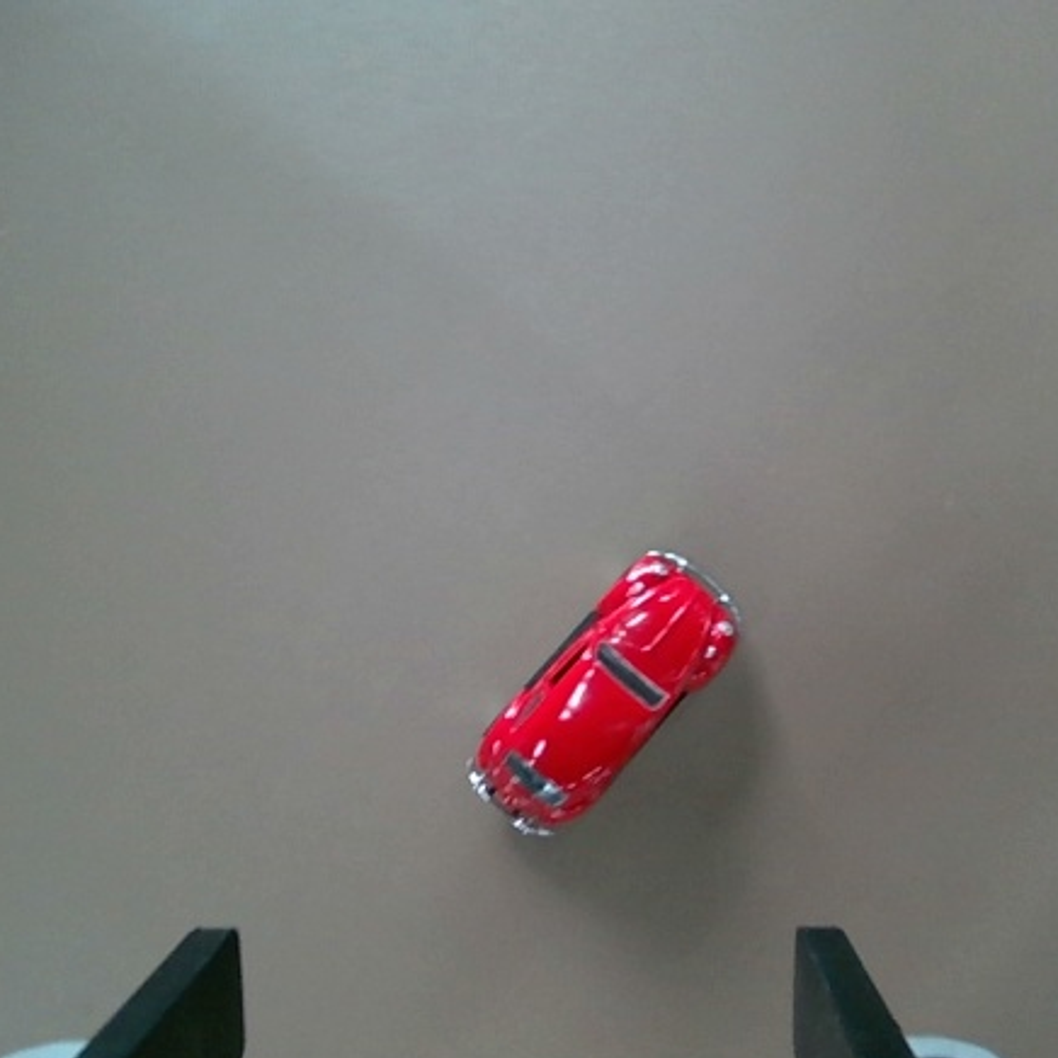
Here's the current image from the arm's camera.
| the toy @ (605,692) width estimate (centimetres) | 4 |
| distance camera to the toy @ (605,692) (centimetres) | 29 |
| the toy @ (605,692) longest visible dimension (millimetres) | 98 |
